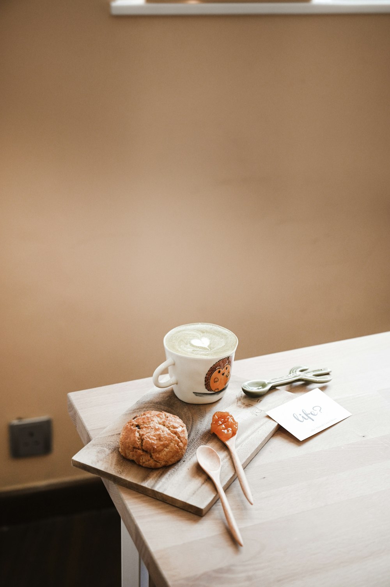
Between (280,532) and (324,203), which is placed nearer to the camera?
(280,532)

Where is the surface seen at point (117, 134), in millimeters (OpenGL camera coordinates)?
(-219, 447, -1277)

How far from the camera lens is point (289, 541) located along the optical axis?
21.9 inches

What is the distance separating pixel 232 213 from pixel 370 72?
24.1 inches

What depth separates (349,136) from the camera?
4.80 ft

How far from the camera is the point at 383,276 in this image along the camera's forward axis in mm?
1661

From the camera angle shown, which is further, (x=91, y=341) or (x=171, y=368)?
(x=91, y=341)

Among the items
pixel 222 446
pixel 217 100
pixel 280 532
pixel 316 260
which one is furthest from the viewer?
pixel 316 260

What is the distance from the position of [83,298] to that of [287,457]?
882 mm

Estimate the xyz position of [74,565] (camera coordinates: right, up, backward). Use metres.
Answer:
(-0.38, -0.86, -1.44)

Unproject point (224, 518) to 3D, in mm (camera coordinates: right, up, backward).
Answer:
(38, -288, -583)

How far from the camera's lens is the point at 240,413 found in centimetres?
77

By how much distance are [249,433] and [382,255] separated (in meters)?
1.14

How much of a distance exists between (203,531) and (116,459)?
0.16 meters

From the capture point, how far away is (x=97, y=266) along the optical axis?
1373mm

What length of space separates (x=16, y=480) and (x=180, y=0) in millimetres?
1549

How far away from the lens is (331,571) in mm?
521

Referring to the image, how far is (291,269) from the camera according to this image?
155 cm

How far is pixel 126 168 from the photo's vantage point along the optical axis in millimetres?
1309

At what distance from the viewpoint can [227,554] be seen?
534mm

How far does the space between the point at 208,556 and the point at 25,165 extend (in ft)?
3.54

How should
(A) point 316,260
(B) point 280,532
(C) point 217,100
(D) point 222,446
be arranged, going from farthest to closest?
(A) point 316,260 → (C) point 217,100 → (D) point 222,446 → (B) point 280,532

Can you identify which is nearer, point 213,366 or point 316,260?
point 213,366
